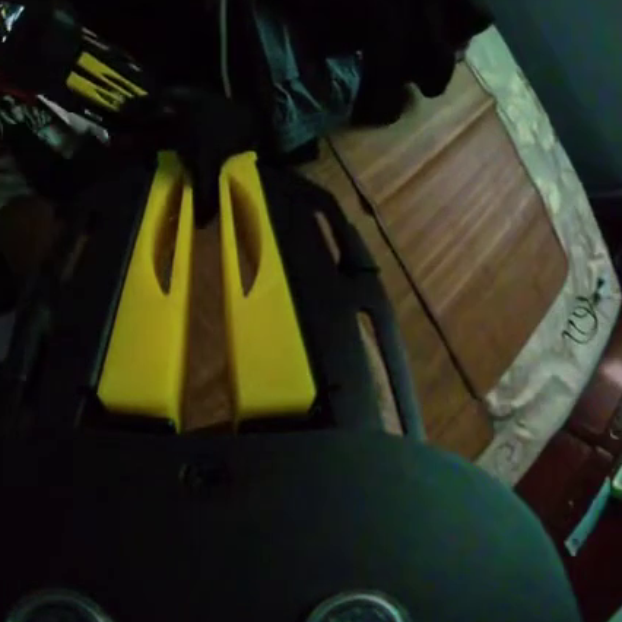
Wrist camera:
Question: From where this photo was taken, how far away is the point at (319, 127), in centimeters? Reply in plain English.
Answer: In this image, the depth of the point at (319, 127) is roughly 108.8 cm.

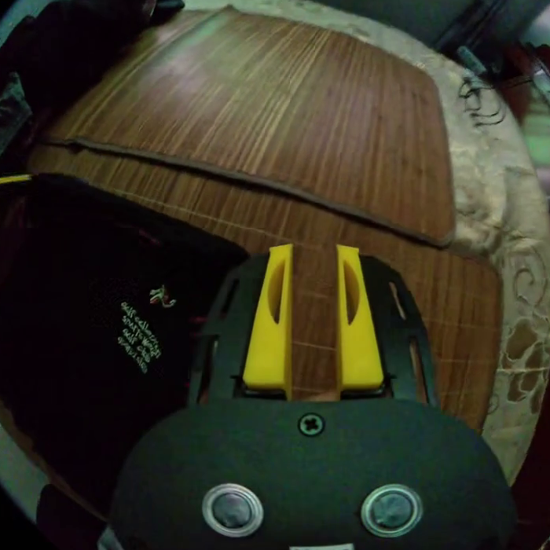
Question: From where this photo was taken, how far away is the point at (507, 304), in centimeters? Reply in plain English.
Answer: In this image, the depth of the point at (507, 304) is roughly 37.2 cm.

